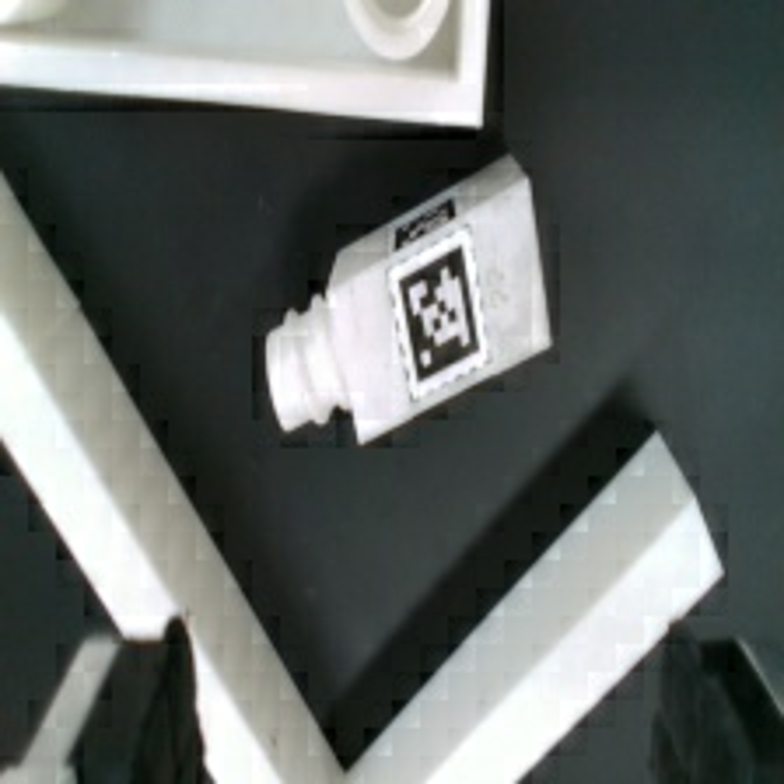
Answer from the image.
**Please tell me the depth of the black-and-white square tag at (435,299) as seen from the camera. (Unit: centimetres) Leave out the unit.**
16.6

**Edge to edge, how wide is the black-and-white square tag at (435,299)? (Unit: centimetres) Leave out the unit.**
2.6

